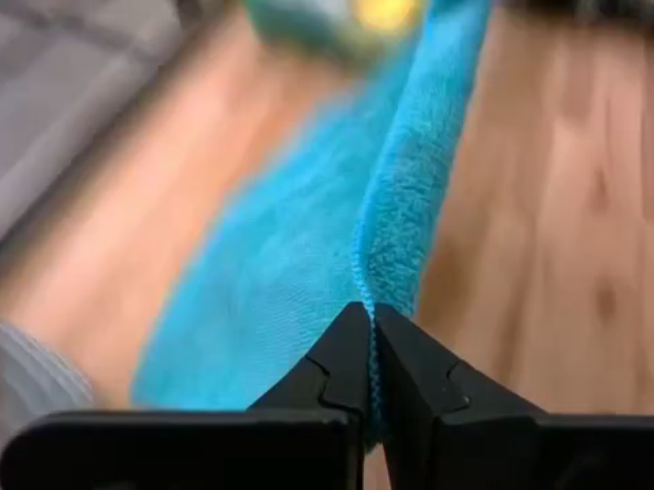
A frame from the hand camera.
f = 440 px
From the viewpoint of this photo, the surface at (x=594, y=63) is 21.0 inches away.
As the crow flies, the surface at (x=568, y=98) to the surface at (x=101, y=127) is 19.8 inches.
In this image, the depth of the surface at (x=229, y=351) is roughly 12.7 inches.
